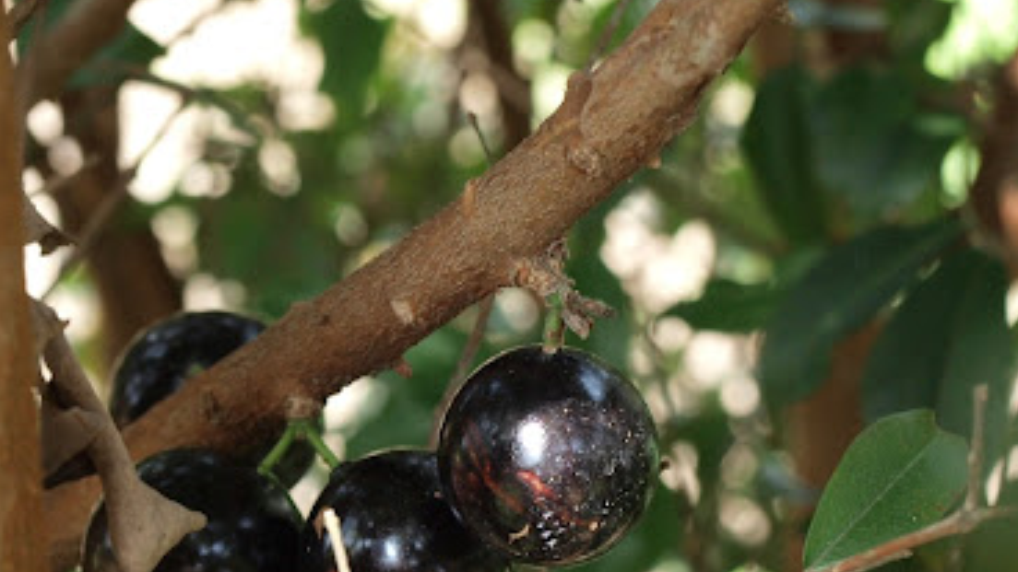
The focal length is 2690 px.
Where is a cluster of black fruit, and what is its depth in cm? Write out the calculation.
Position in the image: (388, 507)
Endpoints: (95, 534), (654, 462)
Span in pixels = sqrt((654 - 95)**2 + (534 - 462)**2) = 564 px
Real span ~ 6.6 cm
Depth = focal length * real span / span in pixels = 2690 * 6.6 / 564 = 31.5 cm
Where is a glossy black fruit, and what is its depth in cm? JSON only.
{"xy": [217, 570], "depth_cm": 31.6}
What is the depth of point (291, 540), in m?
0.324
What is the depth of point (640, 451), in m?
0.306
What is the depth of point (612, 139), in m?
0.269
